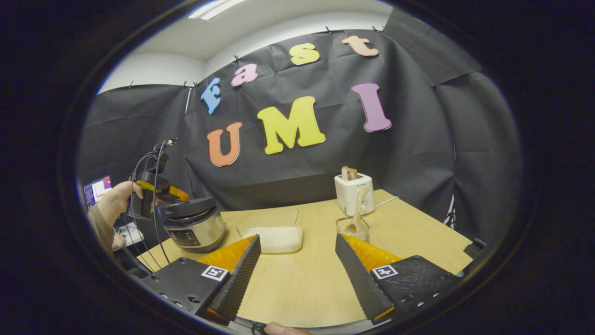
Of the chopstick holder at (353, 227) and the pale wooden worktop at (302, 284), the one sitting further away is the chopstick holder.
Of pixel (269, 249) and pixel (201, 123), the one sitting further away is pixel (201, 123).
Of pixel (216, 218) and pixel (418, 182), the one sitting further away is pixel (418, 182).
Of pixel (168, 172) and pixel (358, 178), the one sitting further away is pixel (168, 172).
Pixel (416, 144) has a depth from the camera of 59.5 centimeters.
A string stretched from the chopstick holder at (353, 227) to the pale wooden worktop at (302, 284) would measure 22.1 centimeters.
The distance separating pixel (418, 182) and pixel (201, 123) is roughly 157.0 centimeters.
